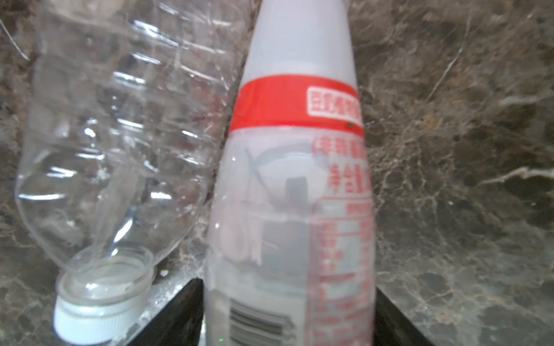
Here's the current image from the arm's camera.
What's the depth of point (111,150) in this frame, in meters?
Its depth is about 0.104 m.
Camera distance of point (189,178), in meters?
Maybe 0.103 m.
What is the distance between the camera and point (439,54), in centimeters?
About 9.3 cm from the camera.
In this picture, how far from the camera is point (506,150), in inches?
Around 3.8 in.
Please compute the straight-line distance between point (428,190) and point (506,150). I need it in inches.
I get 1.6 in.
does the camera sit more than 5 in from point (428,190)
No.
